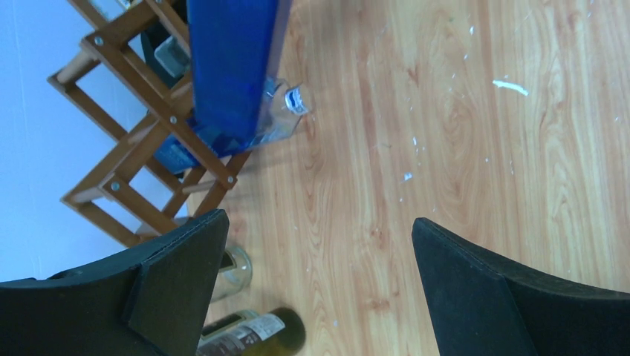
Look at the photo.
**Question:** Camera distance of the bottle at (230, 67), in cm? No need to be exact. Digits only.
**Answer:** 25

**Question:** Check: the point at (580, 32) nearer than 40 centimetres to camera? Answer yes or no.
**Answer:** Yes.

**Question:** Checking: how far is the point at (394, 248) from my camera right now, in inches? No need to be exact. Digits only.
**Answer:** 15

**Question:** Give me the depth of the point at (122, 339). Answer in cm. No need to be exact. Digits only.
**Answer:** 7

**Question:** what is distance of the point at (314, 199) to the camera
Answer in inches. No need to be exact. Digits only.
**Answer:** 18

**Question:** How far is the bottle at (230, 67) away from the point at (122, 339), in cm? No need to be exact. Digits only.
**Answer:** 22

